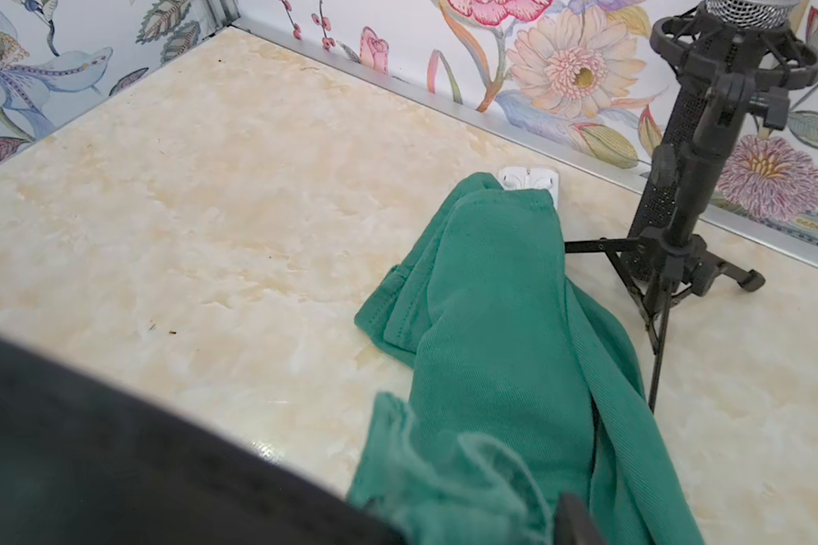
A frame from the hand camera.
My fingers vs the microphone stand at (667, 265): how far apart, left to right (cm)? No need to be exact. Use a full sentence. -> Centering the tool tip on the microphone stand at (667, 265) calls for a sideways translation of 12 centimeters to the right.
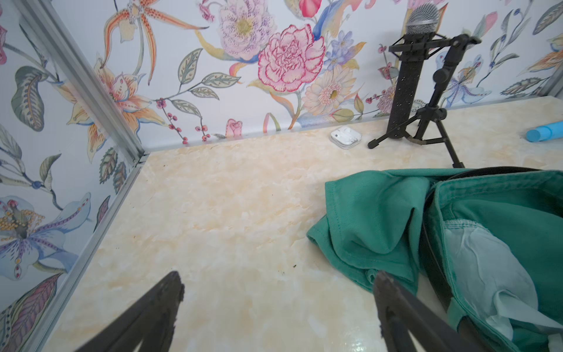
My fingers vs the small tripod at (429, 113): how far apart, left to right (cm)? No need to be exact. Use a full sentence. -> Centering the tool tip on the small tripod at (429, 113) calls for a sideways translation of 29 centimeters to the right.
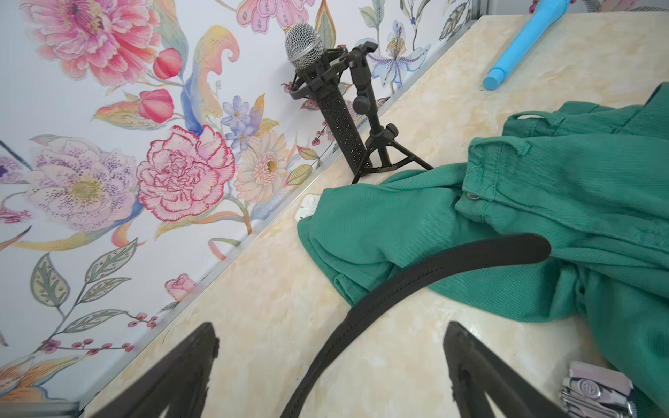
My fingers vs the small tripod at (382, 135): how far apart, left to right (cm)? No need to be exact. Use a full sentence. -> Centering the tool tip on the small tripod at (382, 135) calls for a sideways translation of 7 centimeters to the right.
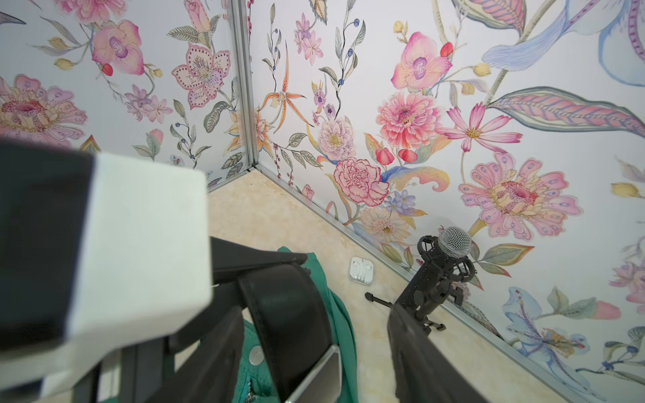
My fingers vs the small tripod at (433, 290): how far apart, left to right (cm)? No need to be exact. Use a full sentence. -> Centering the tool tip on the small tripod at (433, 290) calls for a sideways translation of 19 centimeters to the right.
